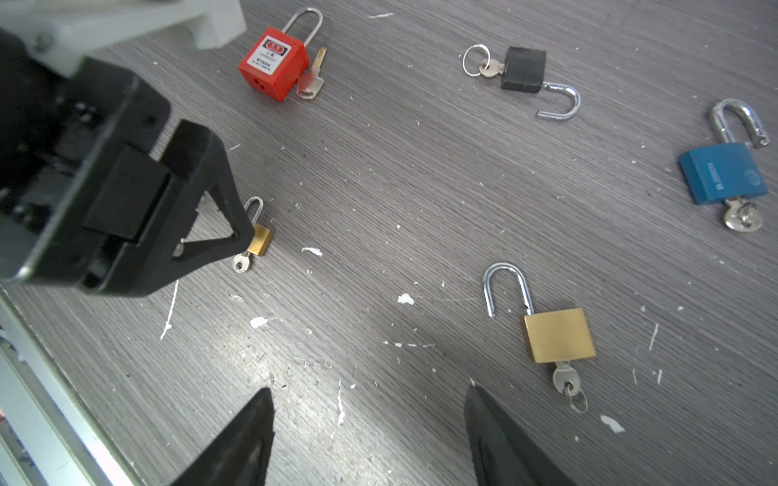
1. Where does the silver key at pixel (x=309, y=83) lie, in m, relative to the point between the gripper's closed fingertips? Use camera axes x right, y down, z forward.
(-0.054, -0.184, 0.145)
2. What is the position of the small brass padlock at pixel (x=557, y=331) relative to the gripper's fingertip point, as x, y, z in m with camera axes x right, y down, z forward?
(0.115, -0.001, 0.073)
